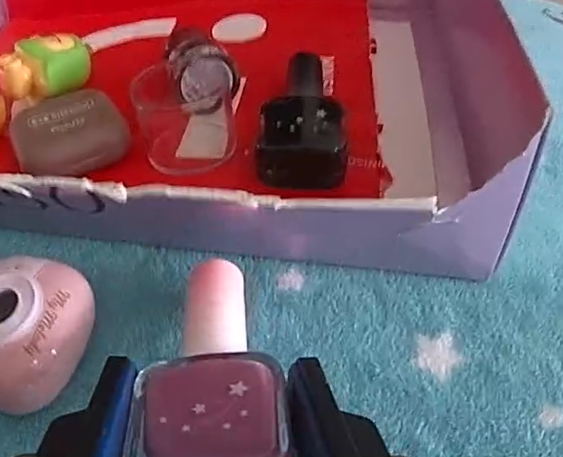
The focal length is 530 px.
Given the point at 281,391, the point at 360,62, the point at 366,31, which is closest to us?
the point at 281,391

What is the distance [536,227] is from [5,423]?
19.6 cm

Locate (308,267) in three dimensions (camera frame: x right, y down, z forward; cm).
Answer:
(0.9, 1.3, 17.4)

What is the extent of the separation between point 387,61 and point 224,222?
163mm

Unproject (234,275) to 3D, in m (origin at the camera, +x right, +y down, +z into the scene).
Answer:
(-0.013, 0.013, 0.141)

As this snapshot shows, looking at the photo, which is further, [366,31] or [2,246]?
[366,31]

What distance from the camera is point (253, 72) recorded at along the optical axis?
258 millimetres

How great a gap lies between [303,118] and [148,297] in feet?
0.284

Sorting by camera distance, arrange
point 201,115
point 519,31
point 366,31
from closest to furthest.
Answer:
1. point 201,115
2. point 366,31
3. point 519,31

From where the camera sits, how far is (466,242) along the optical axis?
0.150m

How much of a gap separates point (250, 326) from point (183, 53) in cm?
13.4

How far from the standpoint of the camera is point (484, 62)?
188 mm

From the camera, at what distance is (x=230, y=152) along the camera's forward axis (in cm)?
21.4

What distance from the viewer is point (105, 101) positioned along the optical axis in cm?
21.3

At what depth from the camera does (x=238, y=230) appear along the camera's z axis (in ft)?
0.519

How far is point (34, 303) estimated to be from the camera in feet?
0.441

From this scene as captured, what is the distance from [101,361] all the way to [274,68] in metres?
0.173

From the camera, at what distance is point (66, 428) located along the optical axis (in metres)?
0.083

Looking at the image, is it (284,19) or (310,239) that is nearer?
(310,239)

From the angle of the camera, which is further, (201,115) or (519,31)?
(519,31)

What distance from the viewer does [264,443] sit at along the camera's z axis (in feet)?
0.299

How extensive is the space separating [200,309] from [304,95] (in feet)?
0.364

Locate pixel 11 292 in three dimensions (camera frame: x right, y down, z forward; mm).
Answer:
(-79, 19, 138)
